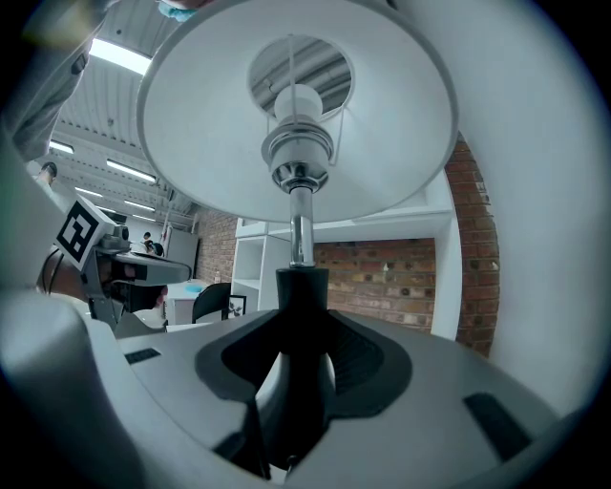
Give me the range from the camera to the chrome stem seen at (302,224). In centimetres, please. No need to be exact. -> 11 cm
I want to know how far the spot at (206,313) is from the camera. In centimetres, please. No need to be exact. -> 68 cm
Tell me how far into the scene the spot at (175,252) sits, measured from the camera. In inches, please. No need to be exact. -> 74 in
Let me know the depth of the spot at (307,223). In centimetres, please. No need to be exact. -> 11 cm
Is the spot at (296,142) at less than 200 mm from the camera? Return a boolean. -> true
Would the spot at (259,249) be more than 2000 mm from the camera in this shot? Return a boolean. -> false
